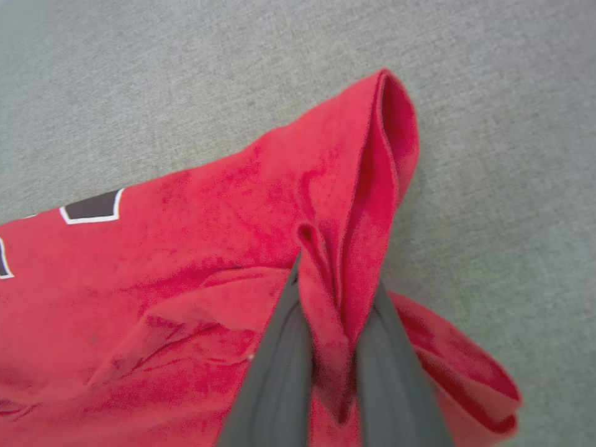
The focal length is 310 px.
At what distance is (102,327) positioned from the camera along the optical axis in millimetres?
155

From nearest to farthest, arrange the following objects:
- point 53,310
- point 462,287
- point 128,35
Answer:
1. point 462,287
2. point 53,310
3. point 128,35

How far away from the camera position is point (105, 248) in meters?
0.160

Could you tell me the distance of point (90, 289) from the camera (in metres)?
0.159

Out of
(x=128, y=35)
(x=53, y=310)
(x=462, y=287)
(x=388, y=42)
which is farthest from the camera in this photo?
(x=128, y=35)

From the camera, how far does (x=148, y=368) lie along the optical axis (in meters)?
0.147

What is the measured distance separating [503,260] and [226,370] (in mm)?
123

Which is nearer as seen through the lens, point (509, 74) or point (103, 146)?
point (509, 74)

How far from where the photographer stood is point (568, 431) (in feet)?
0.323

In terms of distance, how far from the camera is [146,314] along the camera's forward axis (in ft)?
0.459

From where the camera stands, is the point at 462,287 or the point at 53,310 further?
the point at 53,310

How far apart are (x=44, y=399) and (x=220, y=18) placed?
0.727 feet

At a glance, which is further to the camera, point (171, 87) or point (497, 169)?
point (171, 87)

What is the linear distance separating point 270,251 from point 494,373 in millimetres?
95

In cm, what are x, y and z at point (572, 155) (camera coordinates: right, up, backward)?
(10.7, 2.7, -10.8)

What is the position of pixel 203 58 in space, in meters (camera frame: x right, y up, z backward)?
(-0.052, 0.092, -0.174)

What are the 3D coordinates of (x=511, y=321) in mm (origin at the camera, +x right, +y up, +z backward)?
(81, -38, -108)

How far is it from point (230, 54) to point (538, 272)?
180 mm

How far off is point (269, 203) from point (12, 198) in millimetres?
182

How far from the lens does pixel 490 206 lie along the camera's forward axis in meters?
0.115

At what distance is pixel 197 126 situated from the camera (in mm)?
165

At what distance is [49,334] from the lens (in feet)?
0.544
